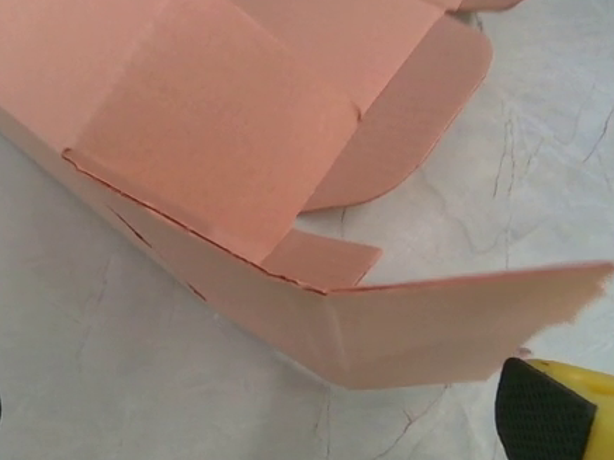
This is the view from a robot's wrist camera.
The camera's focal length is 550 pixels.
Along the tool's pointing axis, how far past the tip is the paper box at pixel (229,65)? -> Approx. 24 mm.
